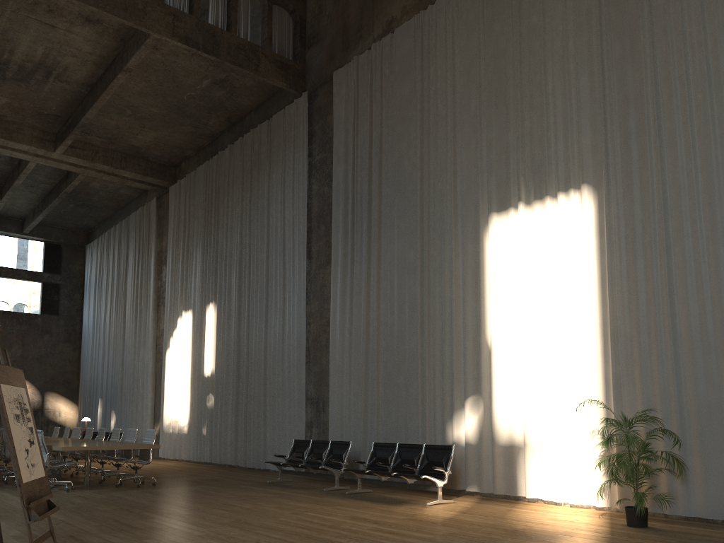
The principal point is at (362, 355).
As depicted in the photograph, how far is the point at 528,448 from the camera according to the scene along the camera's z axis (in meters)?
8.92

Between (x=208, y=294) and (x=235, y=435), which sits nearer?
(x=235, y=435)

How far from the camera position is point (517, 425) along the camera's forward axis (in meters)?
9.17

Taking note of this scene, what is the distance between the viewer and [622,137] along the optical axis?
825 centimetres

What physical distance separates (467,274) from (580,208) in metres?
2.08

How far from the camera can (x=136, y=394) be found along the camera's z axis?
20.9 meters

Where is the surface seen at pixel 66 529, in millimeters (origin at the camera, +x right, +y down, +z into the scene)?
(-3190, 1877, 6715)

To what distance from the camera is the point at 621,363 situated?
805cm

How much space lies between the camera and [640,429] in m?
7.80

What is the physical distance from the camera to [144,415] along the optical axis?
2020cm

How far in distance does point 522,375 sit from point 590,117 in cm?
374

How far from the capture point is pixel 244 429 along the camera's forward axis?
49.9ft

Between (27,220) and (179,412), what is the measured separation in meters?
12.6

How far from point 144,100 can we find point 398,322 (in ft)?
32.2

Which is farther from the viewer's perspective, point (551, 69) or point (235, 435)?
point (235, 435)

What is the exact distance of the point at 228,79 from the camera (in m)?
15.0

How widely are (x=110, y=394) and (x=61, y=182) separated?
7.54 metres

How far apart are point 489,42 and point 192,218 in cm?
1104

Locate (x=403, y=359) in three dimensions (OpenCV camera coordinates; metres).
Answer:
(0.74, 0.07, 11.16)

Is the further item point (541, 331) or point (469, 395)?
point (469, 395)

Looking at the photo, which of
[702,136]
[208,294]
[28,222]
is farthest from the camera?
[28,222]

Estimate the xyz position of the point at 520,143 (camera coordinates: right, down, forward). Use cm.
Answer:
(241, -322, 943)

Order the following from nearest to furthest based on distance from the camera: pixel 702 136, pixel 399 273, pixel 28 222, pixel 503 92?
pixel 702 136 → pixel 503 92 → pixel 399 273 → pixel 28 222
